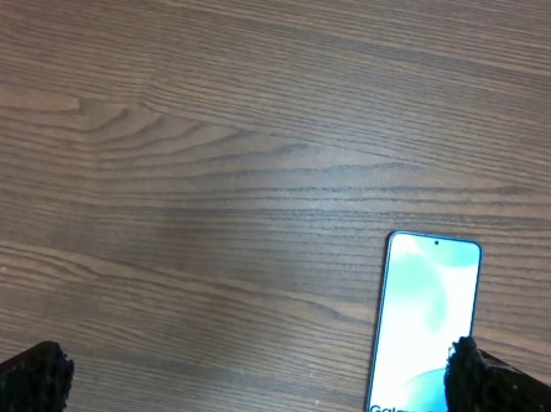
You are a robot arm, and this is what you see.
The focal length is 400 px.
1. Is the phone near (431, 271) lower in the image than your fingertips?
no
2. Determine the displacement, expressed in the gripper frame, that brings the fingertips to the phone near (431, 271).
right 13.4 cm, down 10.3 cm and forward 19.9 cm
